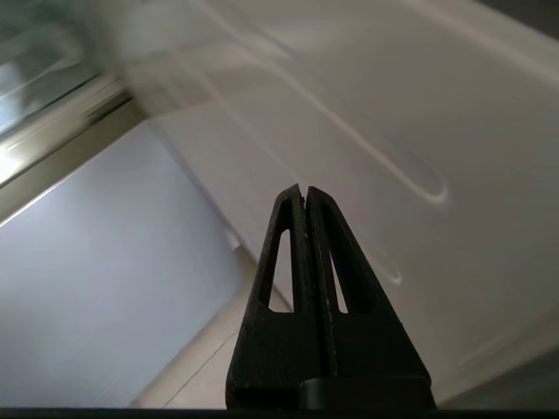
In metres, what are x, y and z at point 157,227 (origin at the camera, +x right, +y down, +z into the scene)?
(-0.228, 0.032, 0.710)

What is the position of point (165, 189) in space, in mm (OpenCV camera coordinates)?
(-204, -37, 676)

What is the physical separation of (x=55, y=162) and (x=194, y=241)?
35.1 centimetres

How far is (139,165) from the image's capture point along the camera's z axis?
0.60 metres

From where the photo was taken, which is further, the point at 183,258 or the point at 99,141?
the point at 183,258

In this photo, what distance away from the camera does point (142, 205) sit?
2.147 feet

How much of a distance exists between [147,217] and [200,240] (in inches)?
7.34

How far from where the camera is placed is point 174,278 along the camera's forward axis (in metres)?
0.84

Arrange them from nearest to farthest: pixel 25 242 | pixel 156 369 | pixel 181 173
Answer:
pixel 25 242 < pixel 181 173 < pixel 156 369

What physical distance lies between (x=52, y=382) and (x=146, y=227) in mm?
341

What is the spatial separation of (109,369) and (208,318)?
30.8cm

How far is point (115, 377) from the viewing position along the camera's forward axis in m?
0.86

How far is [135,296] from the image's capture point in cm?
76.5

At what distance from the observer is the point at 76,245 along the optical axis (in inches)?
23.03

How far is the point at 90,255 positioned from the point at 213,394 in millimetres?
643

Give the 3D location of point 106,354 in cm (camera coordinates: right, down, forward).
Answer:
(-36.0, 30.2, 78.7)

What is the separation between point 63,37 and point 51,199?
0.711 ft

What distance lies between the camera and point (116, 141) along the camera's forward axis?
559 millimetres

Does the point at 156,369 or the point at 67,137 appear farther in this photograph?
the point at 156,369

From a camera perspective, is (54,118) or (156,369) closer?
(54,118)

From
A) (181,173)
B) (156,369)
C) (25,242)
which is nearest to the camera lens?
(25,242)

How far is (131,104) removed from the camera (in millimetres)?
565

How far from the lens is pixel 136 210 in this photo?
647 millimetres
